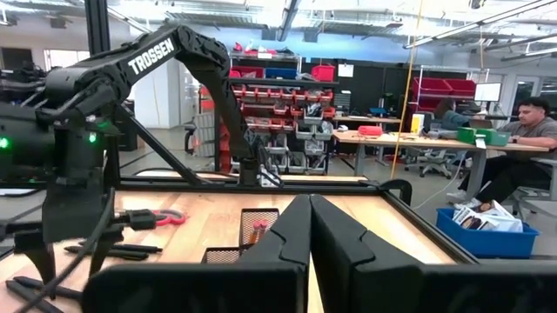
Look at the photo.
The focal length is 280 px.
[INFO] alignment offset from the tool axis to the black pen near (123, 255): 0.26 m to the left / 0.25 m down.
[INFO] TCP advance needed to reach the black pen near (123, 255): 0.27 m.
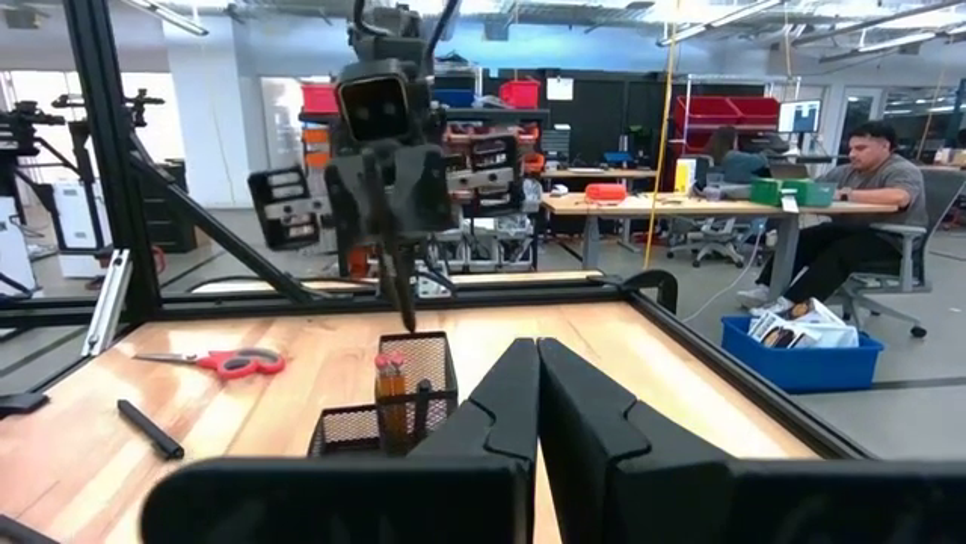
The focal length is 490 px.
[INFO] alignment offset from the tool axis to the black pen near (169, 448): 0.27 m to the left / 0.22 m down.
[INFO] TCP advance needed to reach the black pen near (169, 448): 0.23 m.
